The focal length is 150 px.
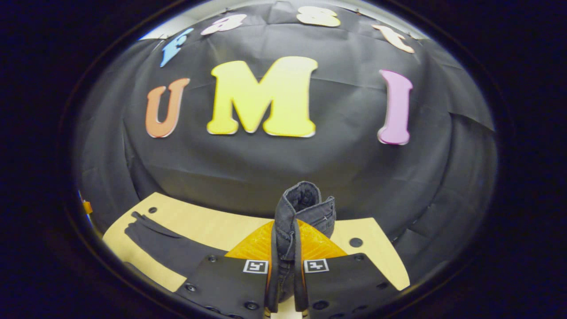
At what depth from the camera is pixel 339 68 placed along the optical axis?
33.1cm

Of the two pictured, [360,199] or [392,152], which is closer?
[392,152]

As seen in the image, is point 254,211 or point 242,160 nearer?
point 242,160

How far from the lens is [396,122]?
14.00 inches

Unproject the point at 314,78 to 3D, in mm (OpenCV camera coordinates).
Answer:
(92, -292, 349)

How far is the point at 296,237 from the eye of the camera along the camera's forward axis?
3.99 inches

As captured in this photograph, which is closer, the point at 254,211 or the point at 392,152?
the point at 392,152

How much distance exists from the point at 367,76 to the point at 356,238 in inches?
24.88

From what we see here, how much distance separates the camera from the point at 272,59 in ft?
1.11

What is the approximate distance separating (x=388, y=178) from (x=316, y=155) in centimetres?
32.3

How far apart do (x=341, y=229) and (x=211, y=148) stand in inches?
22.72

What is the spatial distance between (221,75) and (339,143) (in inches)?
18.65

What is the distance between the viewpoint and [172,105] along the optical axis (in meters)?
0.41

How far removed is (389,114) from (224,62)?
0.61 metres

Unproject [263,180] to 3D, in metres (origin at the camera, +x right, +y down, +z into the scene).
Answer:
(-0.068, 0.061, 0.458)

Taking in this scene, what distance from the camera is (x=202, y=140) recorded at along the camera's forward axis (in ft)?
1.45

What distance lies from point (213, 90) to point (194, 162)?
312 millimetres

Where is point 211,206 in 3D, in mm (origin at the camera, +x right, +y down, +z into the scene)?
(-315, 211, 536)

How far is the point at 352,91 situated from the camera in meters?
0.35

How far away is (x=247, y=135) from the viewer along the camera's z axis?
42.1cm

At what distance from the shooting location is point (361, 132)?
0.38m
